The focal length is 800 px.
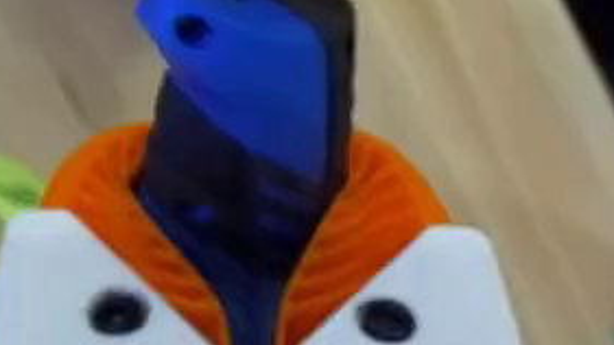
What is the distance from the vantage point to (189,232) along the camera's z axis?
16.6cm

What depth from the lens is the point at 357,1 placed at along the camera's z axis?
1.591ft

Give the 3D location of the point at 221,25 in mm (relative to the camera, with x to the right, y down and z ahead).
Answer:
(-17, -29, 155)

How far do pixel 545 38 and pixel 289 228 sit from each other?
415 millimetres

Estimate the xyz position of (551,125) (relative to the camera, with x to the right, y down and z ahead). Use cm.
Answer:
(15.6, -3.1, 53.2)

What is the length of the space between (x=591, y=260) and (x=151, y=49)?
311mm

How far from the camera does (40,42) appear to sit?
16.15 inches

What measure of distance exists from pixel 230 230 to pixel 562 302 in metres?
0.41

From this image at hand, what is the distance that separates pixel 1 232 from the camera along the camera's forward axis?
1.285 feet

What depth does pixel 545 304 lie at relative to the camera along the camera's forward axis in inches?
20.59

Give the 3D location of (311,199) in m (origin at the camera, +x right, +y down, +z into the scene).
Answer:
(0.001, 0.005, 0.163)

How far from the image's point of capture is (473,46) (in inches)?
20.22

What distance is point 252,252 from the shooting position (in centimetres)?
16.6

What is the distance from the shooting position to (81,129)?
1.364 feet

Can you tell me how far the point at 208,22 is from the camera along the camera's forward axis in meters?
0.16
